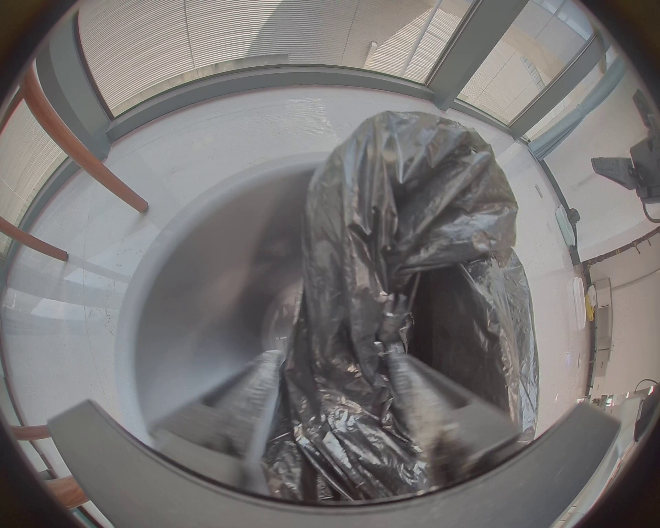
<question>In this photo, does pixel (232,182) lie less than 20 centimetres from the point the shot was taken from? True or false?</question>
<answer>False.</answer>
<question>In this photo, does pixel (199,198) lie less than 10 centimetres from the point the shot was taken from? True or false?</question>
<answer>False.</answer>
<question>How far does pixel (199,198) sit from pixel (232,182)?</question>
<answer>About 2.8 inches.</answer>
